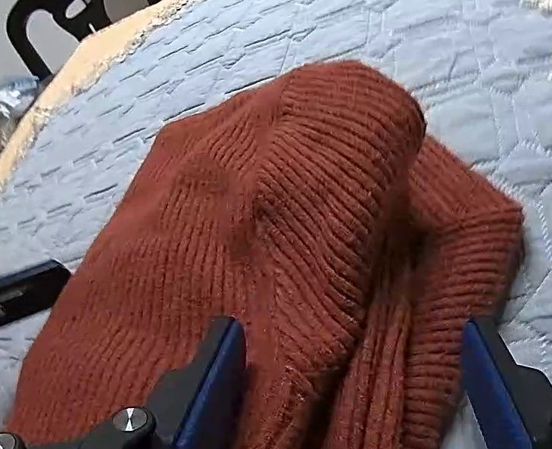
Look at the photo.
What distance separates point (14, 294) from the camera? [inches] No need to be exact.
About 7 inches
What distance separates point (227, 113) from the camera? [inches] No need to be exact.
About 9 inches
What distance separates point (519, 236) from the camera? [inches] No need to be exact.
About 5 inches
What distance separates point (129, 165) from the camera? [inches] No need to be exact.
About 13 inches
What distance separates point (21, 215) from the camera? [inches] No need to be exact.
About 16 inches
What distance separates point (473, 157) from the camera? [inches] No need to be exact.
About 7 inches
